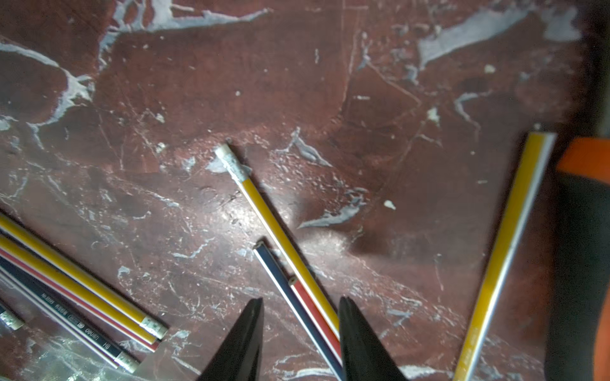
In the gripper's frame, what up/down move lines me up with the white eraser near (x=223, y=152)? up 2.1 inches
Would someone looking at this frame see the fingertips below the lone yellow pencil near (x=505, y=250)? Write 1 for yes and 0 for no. 1
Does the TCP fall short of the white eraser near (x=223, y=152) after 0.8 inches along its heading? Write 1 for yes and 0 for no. 1
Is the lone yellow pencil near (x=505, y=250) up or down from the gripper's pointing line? up
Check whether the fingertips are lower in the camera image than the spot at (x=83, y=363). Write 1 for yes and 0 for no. 0
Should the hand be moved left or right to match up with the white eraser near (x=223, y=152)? left
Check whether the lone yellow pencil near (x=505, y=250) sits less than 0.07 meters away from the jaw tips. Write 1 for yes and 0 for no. 0
